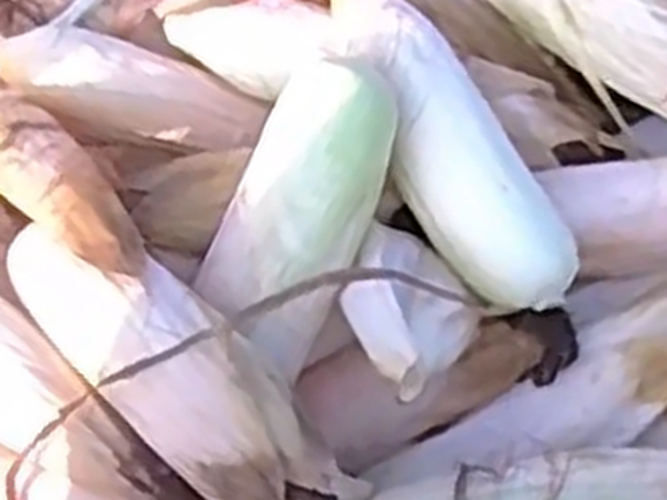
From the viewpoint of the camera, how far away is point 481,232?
70.0cm

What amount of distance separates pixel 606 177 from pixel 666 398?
0.13m

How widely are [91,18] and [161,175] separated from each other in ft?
0.61

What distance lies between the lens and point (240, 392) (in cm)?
56.3

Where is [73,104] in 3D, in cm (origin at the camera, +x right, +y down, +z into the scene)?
(-15.9, -8.9, 75.4)

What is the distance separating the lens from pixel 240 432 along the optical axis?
557 mm

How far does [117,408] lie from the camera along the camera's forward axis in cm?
57.8

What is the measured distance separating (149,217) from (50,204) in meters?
0.06

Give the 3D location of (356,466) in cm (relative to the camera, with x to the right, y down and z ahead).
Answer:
(1.0, 11.3, 68.9)

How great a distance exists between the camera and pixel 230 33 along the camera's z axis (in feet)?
2.57

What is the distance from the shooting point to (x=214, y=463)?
0.56 meters

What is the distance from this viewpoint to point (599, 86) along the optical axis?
2.600 ft

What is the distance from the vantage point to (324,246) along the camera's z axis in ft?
2.12

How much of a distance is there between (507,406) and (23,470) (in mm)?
257

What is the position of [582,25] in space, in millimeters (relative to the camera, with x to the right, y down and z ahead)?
(146, -136, 775)

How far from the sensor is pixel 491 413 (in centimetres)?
69.9

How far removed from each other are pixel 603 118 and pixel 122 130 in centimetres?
30.0
